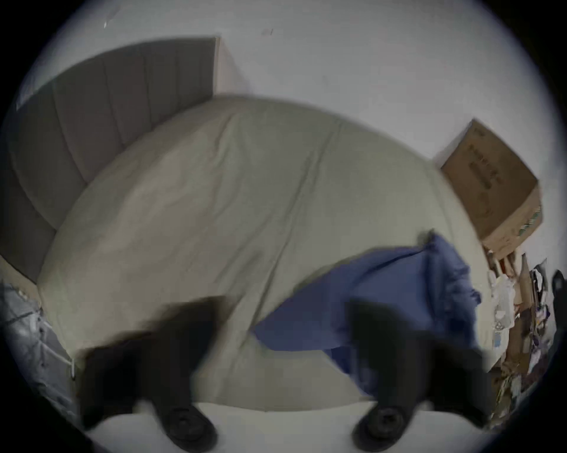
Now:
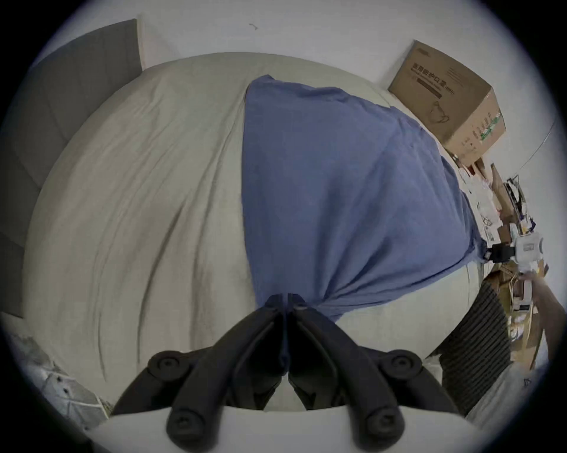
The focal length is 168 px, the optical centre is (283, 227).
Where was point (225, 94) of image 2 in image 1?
[298, 155]
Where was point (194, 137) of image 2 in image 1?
[254, 221]
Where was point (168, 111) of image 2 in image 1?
[231, 158]
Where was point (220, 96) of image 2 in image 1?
[292, 157]
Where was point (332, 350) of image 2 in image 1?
on the gripper
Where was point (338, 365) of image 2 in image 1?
on the gripper
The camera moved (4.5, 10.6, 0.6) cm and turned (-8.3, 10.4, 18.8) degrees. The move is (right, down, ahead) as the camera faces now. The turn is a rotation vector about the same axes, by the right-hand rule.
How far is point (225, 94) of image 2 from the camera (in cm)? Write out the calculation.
Same point in image 1: (298, 155)
Lens distortion: too large to triangulate
Estimated depth ≈ 25.4 cm
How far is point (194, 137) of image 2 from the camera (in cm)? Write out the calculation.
Same point in image 1: (254, 221)
Lens distortion: too large to triangulate
Estimated depth ≈ 18.8 cm
